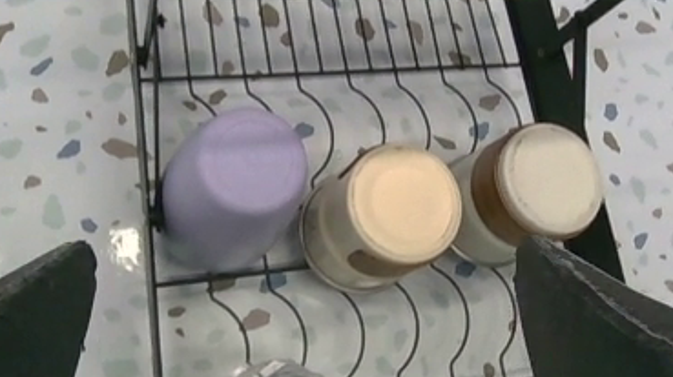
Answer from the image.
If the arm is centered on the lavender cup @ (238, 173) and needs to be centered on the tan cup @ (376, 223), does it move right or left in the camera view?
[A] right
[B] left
A

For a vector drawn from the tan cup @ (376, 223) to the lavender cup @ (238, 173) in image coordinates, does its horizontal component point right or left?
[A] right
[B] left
B

